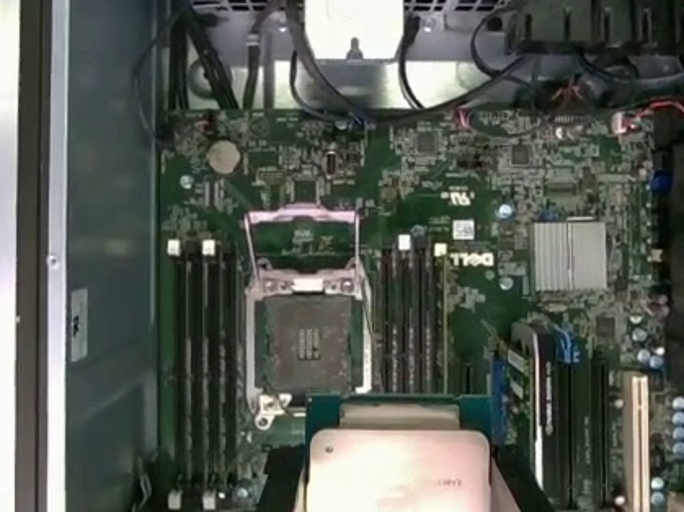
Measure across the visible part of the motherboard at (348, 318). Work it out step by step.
Physical size ≈ 30.7 cm
Edge pixels: (159, 318), (661, 318)
Apparent size = 661 - 159 = 502 px
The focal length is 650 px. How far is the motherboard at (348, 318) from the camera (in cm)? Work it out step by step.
Distance = focal length * physical size / apparent size = 650 * 30.7 / 502 = 39.8 cm
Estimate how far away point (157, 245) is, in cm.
39.0
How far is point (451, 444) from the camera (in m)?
0.150
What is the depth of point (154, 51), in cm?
38.6
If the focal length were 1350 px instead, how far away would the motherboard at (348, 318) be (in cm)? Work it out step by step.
Distance = focal length * physical size / apparent size = 1350 * 30.7 / 502 = 82.6 cm
